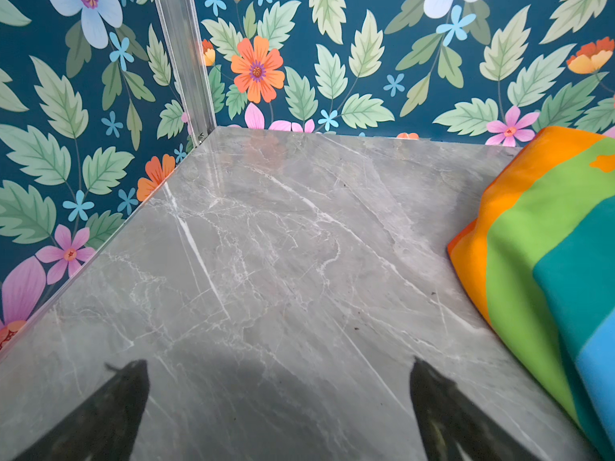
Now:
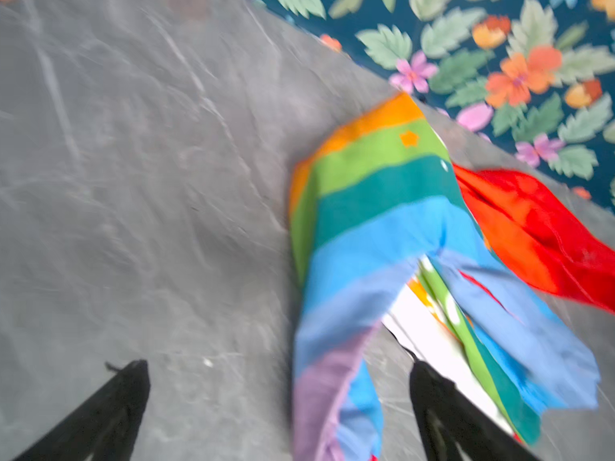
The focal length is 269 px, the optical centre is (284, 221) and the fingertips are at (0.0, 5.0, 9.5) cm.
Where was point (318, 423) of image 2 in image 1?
out of view
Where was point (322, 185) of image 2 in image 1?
[525, 249]
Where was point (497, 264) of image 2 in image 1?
out of view
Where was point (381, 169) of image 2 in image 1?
[597, 205]
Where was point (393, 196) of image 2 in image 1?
out of view
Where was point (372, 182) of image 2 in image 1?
[600, 223]
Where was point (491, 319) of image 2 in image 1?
out of view
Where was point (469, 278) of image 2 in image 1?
out of view
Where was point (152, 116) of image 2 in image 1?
[279, 242]
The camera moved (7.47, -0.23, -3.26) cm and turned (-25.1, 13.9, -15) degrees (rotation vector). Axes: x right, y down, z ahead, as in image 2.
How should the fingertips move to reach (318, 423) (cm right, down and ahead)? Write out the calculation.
Same point in image 1: out of view, so can't triangulate
Estimated depth ≈ 17.3 cm
Right of the camera ≈ 2.2 cm
Down from the camera ≈ 12.2 cm
From the fingertips = (right, down, depth) - fingertips = (2.2, 12.2, 17.3) - (0.0, 5.0, 9.5) = (2.2, 7.2, 7.8) cm
Between the fingers? no
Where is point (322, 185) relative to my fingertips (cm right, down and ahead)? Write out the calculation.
Same point in image 1: (525, 249)
Lens distortion: small
Corrected for the turn = (525, 249) rotated by (25.1, -13.9, 15) degrees = (430, 180)
Shift in x = 430 - 322 = 108 px
Pixels from centre = 430 - 284 = 146 px
Depth = (focal length × move right - pixels from centre × move ahead) / shift = (269 × 7.47 - 146 × (-3.26)) / 108 = (2009.43 - (-475.96)) / 108 = 2485.39 / 108 = 23.0 cm
Right of the camera ≈ 3.2 cm
Down from the camera ≈ -2.9 cm
From the fingertips = (right, down, depth) - fingertips = (3.2, -2.9, 23.0) - (0.0, 5.0, 9.5) = (3.2, -7.9, 13.5) cm
Between the fingers? no
